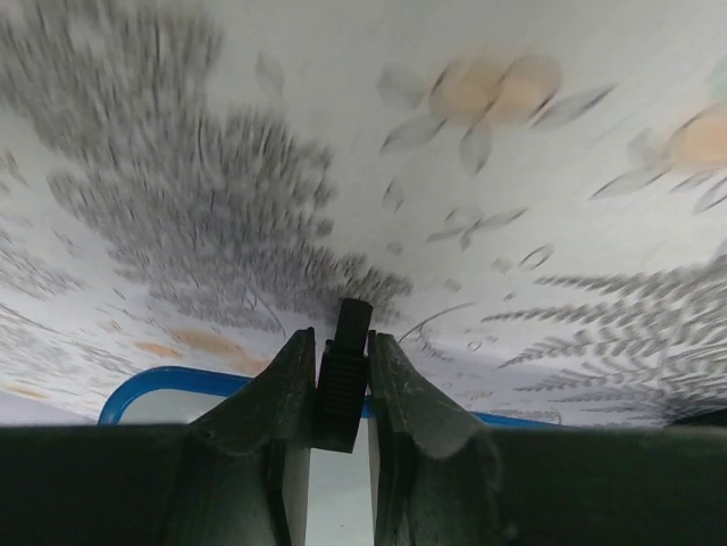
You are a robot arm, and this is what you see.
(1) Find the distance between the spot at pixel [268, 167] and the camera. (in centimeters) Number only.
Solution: 9.1
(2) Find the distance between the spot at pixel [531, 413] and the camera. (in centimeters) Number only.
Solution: 23.2
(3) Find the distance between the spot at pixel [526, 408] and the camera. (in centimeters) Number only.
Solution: 22.7
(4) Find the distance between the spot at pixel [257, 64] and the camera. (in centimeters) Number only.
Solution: 7.0
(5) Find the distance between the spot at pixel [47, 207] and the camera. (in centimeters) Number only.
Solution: 11.8
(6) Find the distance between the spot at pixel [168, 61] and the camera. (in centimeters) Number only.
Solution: 7.2
